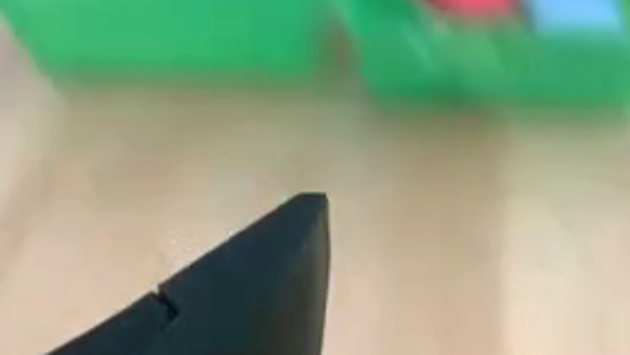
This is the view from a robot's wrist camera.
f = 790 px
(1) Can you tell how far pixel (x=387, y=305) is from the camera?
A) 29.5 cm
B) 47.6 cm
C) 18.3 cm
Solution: A) 29.5 cm
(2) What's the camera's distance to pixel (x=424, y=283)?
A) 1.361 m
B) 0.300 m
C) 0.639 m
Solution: B) 0.300 m
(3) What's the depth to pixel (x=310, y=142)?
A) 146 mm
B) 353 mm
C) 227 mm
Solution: B) 353 mm
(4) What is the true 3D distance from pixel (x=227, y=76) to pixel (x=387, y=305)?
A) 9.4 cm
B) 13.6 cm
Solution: B) 13.6 cm
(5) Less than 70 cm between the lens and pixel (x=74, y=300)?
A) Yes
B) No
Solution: A) Yes
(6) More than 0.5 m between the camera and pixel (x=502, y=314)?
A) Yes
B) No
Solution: B) No
